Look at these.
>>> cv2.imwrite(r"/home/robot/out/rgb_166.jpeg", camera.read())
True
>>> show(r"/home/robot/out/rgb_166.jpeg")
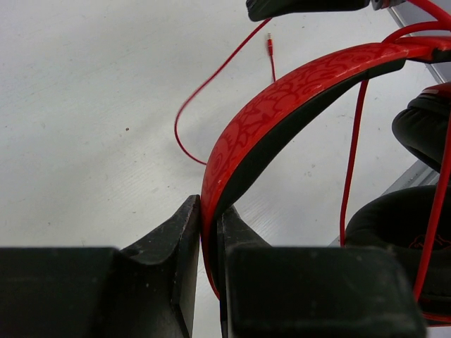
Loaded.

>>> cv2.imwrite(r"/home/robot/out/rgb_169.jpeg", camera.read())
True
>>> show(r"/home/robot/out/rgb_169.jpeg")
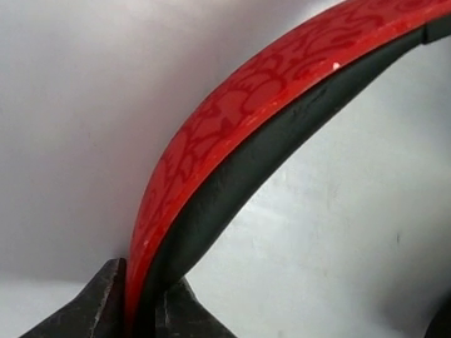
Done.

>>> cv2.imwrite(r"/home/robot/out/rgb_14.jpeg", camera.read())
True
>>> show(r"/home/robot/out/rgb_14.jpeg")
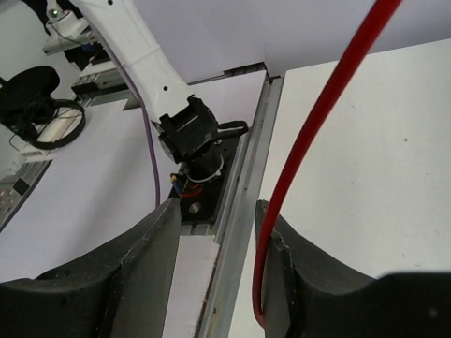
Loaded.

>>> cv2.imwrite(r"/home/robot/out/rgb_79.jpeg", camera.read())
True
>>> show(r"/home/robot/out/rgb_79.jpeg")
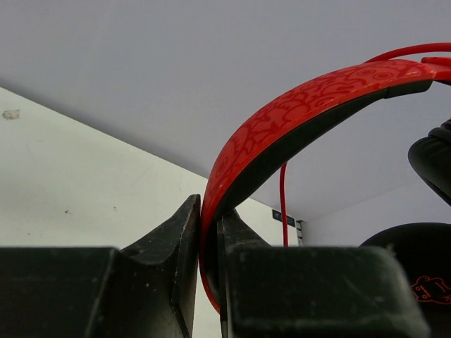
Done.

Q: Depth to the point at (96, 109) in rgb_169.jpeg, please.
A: The camera is 0.122 metres from the point at (96, 109) in rgb_169.jpeg.
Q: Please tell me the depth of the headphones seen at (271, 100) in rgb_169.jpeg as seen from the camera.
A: Roughly 0.101 metres.
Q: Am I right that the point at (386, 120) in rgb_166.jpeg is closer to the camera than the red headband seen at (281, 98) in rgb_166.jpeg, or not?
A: No.
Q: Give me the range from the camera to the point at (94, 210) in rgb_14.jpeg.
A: Maybe 0.676 metres.
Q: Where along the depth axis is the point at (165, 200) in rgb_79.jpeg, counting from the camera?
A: 0.657 metres or so.
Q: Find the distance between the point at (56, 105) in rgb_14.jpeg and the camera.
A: The point at (56, 105) in rgb_14.jpeg sits about 0.974 metres away.
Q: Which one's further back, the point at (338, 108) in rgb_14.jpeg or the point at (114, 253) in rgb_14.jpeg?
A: The point at (338, 108) in rgb_14.jpeg is deeper.
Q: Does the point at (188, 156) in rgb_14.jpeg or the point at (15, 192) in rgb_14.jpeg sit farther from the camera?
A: Probably the point at (15, 192) in rgb_14.jpeg.
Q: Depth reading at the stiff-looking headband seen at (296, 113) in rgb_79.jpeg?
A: 0.096 metres, roughly.
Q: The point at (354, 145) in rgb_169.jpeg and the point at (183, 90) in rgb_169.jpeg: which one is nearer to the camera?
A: The point at (183, 90) in rgb_169.jpeg is nearer the lens.
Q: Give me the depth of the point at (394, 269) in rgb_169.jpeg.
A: I'd say 0.176 metres.
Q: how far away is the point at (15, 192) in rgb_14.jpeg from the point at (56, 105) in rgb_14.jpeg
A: Approximately 0.278 metres.
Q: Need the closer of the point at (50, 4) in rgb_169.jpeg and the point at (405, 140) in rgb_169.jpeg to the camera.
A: Should be the point at (50, 4) in rgb_169.jpeg.
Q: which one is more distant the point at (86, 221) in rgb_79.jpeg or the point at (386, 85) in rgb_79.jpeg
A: The point at (86, 221) in rgb_79.jpeg sits farther back.
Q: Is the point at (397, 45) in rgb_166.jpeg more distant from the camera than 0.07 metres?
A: Yes.
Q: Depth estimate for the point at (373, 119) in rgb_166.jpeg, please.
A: Roughly 0.464 metres.
